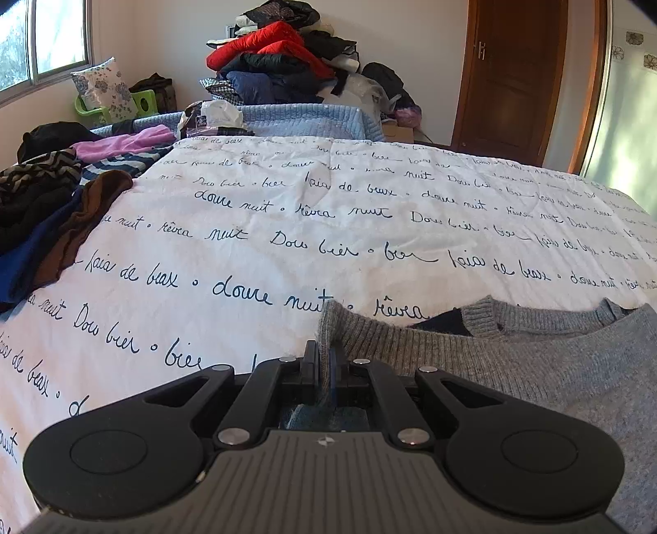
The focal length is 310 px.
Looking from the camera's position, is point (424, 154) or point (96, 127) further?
point (96, 127)

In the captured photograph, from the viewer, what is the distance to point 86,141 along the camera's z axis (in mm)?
638

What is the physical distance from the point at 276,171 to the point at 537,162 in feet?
8.899

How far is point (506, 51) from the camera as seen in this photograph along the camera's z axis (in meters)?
1.524

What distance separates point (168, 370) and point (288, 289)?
4.26 inches

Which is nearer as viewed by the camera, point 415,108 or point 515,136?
point 415,108

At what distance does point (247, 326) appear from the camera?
0.676 feet

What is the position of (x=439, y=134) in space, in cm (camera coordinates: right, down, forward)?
(90.8, -110.6, 209.6)

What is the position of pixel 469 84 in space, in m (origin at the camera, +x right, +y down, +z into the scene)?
(1.085, -1.430, 1.771)

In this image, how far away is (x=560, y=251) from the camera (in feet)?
0.942

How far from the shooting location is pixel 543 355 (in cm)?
16.7

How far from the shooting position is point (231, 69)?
4.376 ft

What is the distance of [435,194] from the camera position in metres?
0.369

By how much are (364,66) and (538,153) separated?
1658 millimetres

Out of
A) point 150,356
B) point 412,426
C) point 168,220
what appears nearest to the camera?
point 412,426

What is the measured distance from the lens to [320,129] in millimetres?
682

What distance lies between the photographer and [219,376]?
0.086m

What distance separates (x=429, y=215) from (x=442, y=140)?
87.36 inches

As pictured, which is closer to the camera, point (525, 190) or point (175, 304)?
point (175, 304)

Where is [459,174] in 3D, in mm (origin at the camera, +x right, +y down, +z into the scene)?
(212, -158, 428)

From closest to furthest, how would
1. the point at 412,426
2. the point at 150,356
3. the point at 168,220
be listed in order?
the point at 412,426
the point at 150,356
the point at 168,220

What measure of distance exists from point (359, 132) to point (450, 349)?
2.381 ft

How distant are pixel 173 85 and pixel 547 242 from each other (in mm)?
2748
